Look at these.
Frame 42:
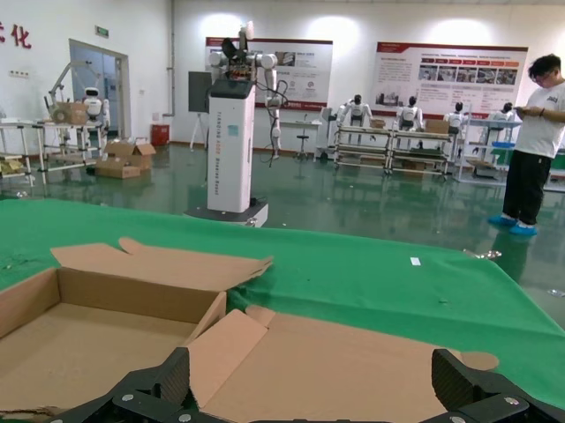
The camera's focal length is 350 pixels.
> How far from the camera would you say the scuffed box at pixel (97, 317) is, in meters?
0.46
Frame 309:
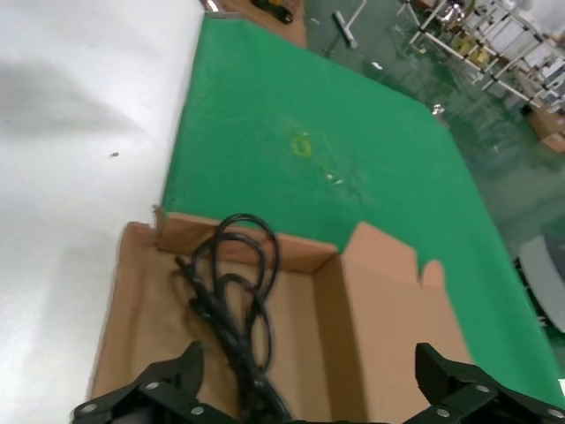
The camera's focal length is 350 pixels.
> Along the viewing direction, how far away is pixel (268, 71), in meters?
0.59
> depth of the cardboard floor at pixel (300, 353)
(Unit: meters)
0.33
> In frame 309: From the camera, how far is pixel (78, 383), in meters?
0.25
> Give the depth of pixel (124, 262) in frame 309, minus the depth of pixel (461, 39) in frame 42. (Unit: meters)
-5.42
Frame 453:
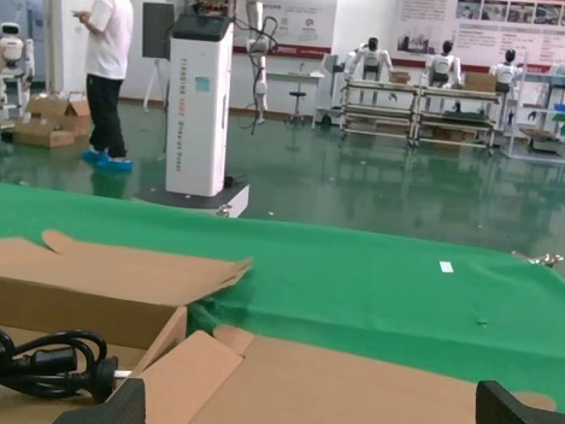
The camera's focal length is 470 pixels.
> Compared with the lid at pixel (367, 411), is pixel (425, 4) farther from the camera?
yes
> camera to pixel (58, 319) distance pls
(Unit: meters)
0.47
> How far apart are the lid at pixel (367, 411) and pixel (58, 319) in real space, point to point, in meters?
0.31
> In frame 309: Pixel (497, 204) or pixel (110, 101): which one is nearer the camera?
pixel (110, 101)
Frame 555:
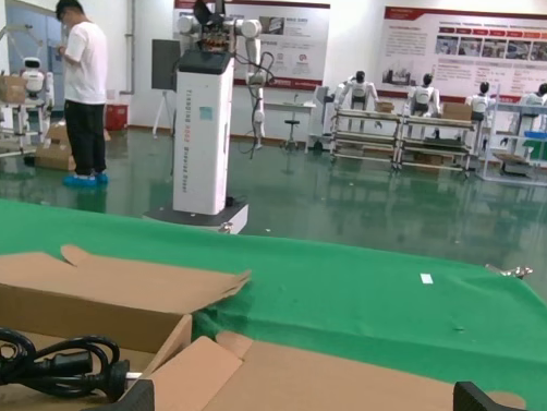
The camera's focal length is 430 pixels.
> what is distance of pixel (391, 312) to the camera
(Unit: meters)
0.58
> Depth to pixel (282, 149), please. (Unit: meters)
6.43
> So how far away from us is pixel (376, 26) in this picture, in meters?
6.04
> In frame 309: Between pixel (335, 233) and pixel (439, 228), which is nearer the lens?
pixel (335, 233)
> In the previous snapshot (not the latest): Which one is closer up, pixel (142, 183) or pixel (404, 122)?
pixel (142, 183)
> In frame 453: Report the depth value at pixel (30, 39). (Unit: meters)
5.41
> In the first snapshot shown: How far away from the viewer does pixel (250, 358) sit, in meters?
0.38
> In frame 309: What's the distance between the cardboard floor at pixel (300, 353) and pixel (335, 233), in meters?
0.17
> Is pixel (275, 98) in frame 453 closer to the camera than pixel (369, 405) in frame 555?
no
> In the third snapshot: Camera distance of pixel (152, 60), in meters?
6.45
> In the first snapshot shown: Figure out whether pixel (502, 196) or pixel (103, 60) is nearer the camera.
pixel (502, 196)
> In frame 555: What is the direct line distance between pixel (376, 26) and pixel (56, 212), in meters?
6.06
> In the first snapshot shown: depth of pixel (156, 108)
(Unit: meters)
6.79
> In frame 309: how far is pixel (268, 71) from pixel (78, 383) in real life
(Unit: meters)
0.51
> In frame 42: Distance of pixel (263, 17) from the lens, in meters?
6.15
